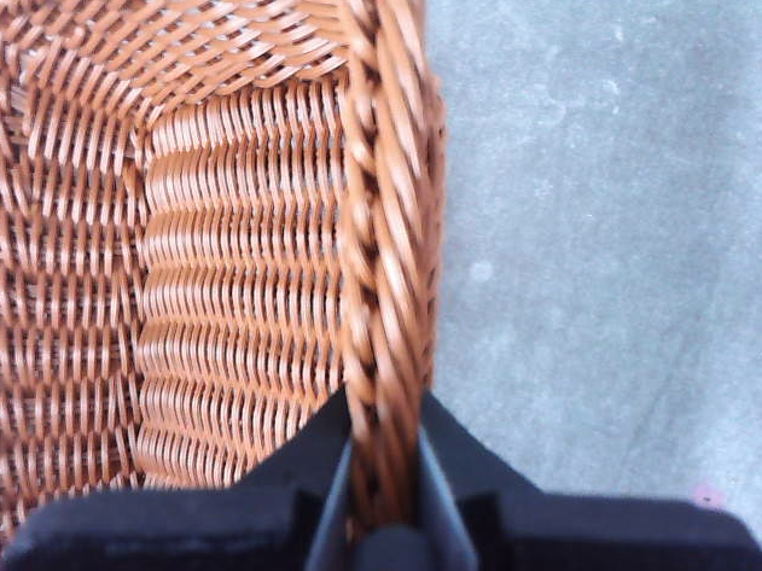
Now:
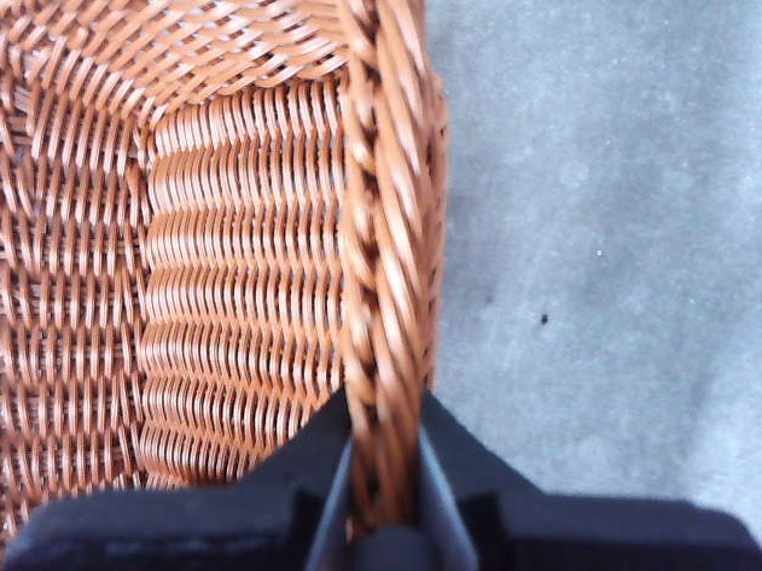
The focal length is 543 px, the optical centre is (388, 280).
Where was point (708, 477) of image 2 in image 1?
hidden
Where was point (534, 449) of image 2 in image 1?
hidden
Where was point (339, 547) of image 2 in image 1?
on the gripper
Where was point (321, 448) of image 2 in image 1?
on the gripper
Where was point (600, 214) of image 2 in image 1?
hidden
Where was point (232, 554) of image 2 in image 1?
on the gripper
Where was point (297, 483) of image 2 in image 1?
on the gripper
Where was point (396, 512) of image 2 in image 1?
on the gripper
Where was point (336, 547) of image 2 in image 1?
on the gripper
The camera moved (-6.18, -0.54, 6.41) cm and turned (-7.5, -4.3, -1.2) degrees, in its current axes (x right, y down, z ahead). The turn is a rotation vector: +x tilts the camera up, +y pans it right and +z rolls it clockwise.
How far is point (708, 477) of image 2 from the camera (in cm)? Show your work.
Same point in image 1: hidden, so can't triangulate
Estimated depth ≈ 18.5 cm
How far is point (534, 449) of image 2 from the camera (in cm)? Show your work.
Same point in image 1: hidden, so can't triangulate
Estimated depth ≈ 21.4 cm
